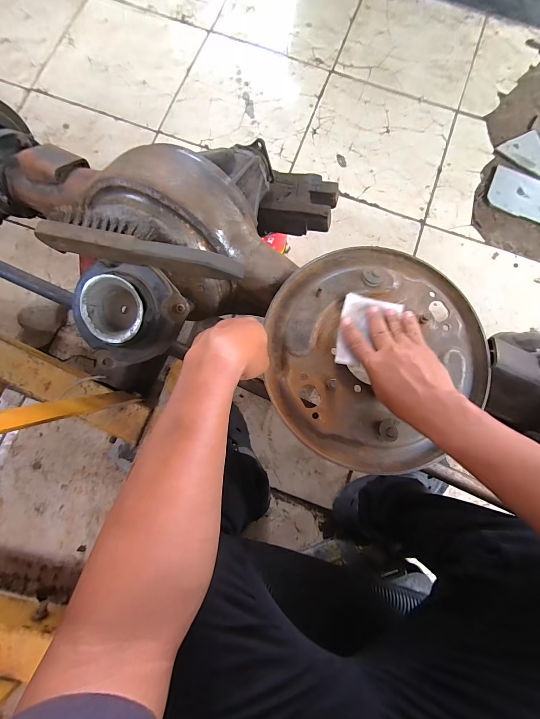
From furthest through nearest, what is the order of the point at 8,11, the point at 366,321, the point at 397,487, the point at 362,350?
1. the point at 8,11
2. the point at 397,487
3. the point at 366,321
4. the point at 362,350

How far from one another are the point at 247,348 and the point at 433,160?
920 millimetres

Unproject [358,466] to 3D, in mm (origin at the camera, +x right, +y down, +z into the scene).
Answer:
(111, 135, 376)

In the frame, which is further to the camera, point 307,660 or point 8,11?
point 8,11

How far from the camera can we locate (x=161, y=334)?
37.0cm

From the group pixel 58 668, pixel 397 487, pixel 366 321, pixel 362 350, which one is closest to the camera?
pixel 58 668

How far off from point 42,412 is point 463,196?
1062 mm

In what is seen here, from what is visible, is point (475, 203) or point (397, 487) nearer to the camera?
point (397, 487)

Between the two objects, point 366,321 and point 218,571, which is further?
point 366,321

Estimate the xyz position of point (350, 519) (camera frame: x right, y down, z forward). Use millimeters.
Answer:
(168, 333, 622)

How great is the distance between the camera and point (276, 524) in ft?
2.224

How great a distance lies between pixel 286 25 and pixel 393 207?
2.023ft

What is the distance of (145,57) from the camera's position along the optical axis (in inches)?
32.68

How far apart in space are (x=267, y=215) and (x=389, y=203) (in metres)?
0.427

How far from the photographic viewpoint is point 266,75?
851 mm

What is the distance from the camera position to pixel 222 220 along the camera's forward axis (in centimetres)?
38.4

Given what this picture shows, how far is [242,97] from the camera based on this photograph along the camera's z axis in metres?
0.841

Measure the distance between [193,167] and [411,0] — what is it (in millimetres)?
1101

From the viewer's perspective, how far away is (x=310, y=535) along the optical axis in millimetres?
675

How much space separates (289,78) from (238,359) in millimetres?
1000

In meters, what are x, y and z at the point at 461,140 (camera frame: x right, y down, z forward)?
(0.543, -0.619, 0.847)

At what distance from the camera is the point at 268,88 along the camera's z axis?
2.793ft

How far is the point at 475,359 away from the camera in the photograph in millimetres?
412
